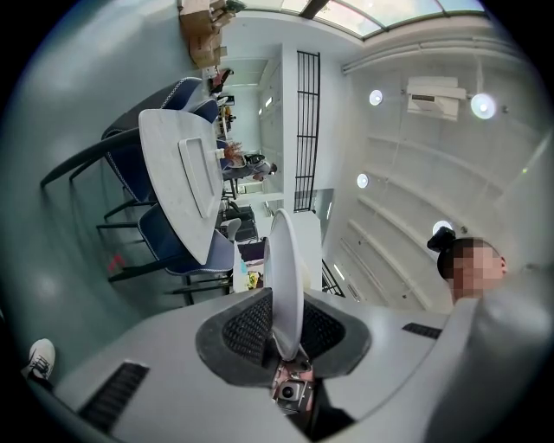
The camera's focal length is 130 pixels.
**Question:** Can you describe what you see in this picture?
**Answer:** It's a sideways fisheye view of a bright indoor room with a white table and dark blue chairs, some cardboard boxes, people in the background, and a person with a blurred face close by.

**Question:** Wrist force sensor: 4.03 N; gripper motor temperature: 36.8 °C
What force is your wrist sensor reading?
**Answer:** My wrist force sensor reads 4.03 N.

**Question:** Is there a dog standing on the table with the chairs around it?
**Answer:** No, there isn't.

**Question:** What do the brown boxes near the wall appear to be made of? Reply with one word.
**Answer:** Cardboard

**Question:** Camera distance of the point near (285, 278)? Tell me briefly.
**Answer:** About 0.10 m.

